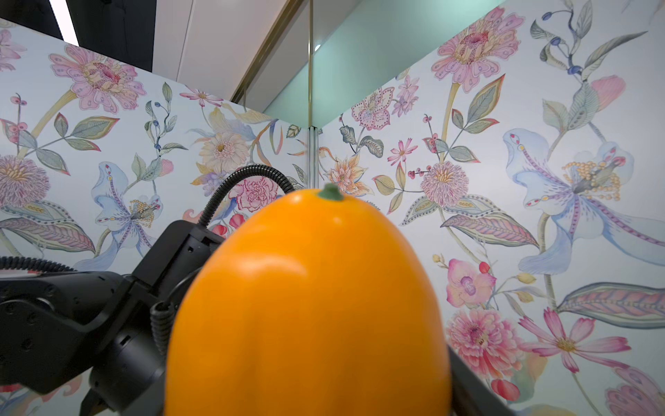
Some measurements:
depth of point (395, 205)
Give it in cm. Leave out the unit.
60.8
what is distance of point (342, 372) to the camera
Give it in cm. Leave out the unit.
5.0
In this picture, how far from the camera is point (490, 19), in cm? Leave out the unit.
48.2
